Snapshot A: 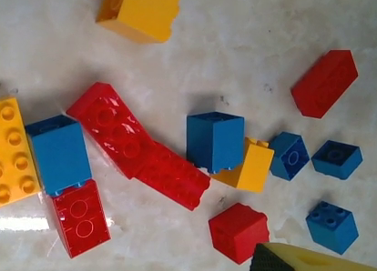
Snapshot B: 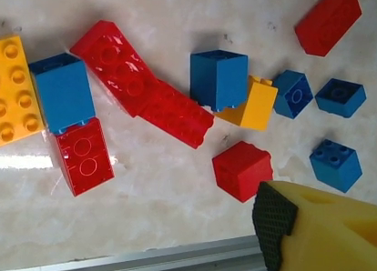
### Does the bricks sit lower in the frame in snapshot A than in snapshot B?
Yes.

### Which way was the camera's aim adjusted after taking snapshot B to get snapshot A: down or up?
Up.

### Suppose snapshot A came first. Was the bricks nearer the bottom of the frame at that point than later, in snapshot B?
Yes.

